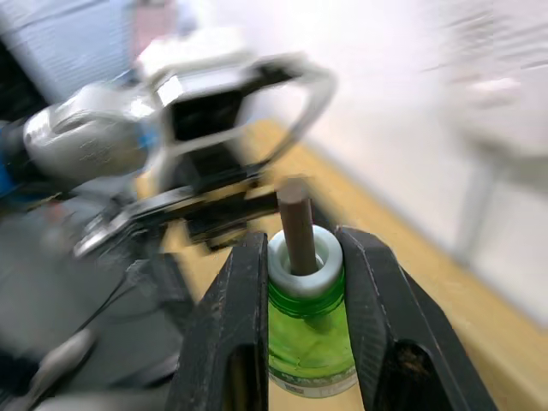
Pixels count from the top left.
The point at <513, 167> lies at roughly 26.5cm from the camera.
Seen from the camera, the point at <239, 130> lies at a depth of 18.6cm.
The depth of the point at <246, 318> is 6.3cm.
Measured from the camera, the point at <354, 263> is 8.1cm away.
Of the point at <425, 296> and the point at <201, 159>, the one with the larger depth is the point at <201, 159>.
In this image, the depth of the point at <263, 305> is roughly 6.7cm.
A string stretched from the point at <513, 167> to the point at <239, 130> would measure 22.6cm.
